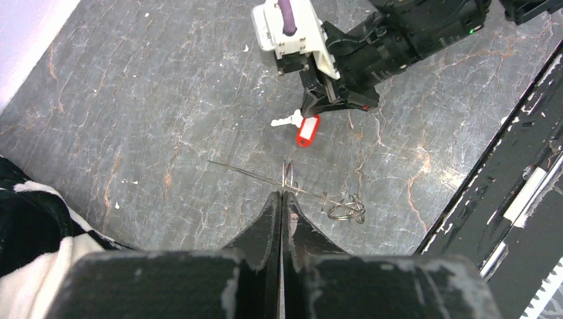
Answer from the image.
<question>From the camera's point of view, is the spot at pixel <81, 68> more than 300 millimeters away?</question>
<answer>Yes.</answer>
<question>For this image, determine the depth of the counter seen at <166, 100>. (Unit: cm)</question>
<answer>45.2 centimeters.</answer>
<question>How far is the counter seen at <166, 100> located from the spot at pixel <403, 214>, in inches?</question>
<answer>15.2 inches.</answer>
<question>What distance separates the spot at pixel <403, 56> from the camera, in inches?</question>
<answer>9.4 inches.</answer>
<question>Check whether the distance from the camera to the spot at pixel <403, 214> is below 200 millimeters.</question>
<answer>No.</answer>
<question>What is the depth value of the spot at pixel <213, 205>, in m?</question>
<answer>0.408 meters.</answer>
